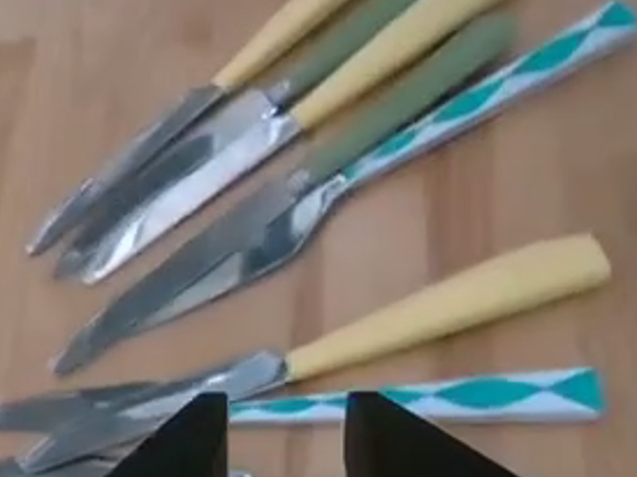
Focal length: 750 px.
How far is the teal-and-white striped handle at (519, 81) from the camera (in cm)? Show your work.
Real span ≈ 12.2 cm
Opposite edges: (346, 185), (634, 12)
Span in the image = √((634 - 346)² + (185 - 12)²) = 336 px
Distance from the camera = focal length · real span / span in the image = 750 · 12.2 / 336 = 27.2 cm
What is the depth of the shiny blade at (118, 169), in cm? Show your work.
Real span ≈ 10.7 cm
Opposite edges: (28, 249), (215, 86)
Span in the image = √((215 - 28)² + (249 - 86)²) = 248 px
Distance from the camera = focal length · real span / span in the image = 750 · 10.7 / 248 = 32.4 cm
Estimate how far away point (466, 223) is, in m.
0.268
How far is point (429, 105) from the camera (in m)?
0.291
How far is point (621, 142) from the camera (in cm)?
26.1
